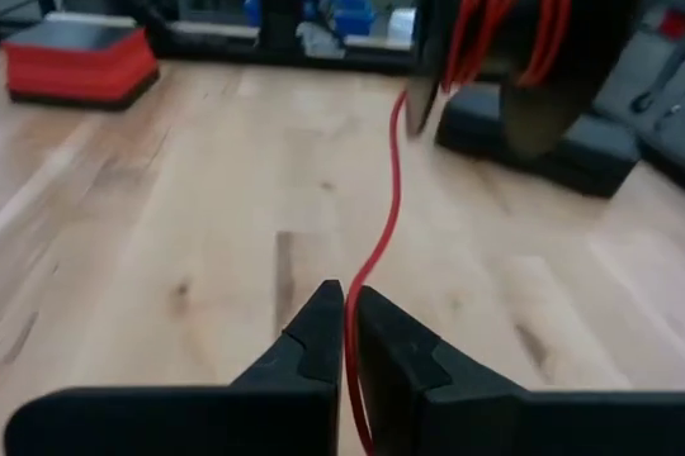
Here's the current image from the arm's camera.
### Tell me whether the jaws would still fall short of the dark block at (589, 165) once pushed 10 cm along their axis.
yes

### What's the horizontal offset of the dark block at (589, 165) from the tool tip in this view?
0.215 m to the right

